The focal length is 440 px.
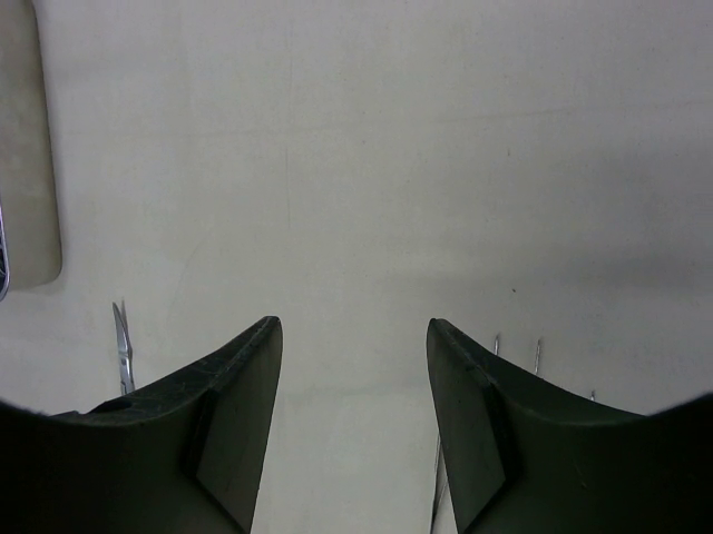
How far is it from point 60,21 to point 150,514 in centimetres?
36.5

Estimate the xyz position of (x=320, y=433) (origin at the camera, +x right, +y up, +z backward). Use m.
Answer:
(-0.021, -0.107, -0.277)

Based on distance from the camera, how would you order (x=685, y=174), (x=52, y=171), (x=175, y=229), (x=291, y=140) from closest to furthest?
1. (x=685, y=174)
2. (x=291, y=140)
3. (x=175, y=229)
4. (x=52, y=171)

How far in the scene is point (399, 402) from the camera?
10.00 inches

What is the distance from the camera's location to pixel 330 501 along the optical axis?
0.926ft

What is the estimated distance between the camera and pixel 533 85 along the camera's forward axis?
0.669 ft

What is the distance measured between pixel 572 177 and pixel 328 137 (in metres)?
0.128

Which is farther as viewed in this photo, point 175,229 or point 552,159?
point 175,229

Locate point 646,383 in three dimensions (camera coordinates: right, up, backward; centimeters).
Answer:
(13.9, -5.6, -20.6)

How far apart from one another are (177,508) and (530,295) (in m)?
0.192

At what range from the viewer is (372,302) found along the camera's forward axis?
251 millimetres

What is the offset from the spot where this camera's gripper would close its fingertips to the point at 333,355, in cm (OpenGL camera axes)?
(-0.9, -3.6, -11.6)

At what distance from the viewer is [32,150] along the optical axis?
12.48 inches

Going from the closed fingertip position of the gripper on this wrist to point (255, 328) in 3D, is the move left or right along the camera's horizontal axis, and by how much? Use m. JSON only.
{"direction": "left", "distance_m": 0.027}

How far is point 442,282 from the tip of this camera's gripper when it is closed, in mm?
99

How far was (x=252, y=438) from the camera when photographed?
112 millimetres

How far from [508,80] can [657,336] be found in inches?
5.46

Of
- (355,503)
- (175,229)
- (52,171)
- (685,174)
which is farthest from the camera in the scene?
(52,171)

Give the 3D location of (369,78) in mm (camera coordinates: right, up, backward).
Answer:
(8, 99, -232)

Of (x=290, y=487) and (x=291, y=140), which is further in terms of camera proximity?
(x=290, y=487)

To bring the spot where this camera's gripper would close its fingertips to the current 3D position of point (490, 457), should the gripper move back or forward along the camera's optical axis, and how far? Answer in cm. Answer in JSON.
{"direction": "back", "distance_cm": 7.3}

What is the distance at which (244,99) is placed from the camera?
26.2 cm

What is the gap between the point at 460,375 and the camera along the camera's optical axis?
0.097 metres

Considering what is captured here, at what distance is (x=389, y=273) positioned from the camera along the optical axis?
0.244 meters

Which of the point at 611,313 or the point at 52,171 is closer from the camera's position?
the point at 611,313

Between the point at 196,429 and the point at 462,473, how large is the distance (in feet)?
0.194

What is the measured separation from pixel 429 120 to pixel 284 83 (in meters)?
0.088
